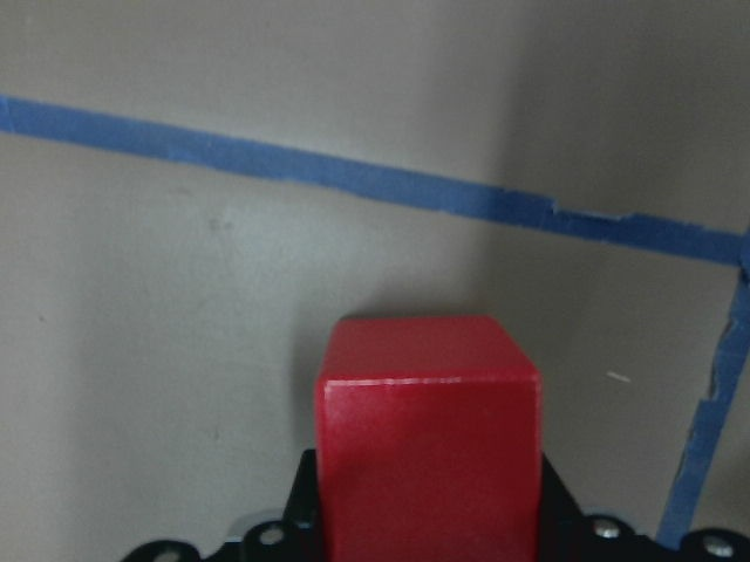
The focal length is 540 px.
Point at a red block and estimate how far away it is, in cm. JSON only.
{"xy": [428, 401], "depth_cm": 11.8}
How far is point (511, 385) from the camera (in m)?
0.118
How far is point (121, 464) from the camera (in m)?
0.173
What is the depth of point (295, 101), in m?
0.149
